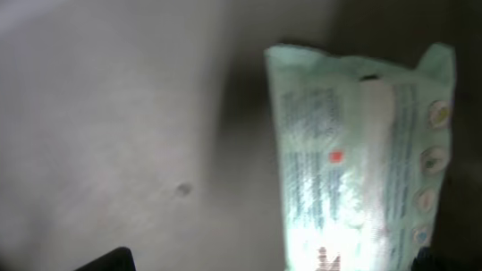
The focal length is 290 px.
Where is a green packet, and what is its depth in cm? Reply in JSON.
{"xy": [363, 108], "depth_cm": 11.7}
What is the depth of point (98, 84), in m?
0.131
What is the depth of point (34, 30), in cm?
12.1
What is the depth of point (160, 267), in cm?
16.3
